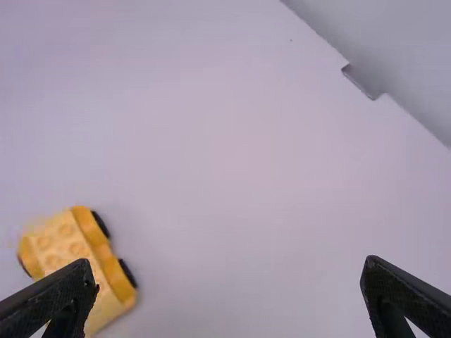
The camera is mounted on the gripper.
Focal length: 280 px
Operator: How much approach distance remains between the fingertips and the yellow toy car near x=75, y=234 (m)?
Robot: 0.090
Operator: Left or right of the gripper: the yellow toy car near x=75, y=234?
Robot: left
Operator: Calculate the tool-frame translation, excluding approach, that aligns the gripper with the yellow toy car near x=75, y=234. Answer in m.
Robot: left: 0.111, down: 0.056
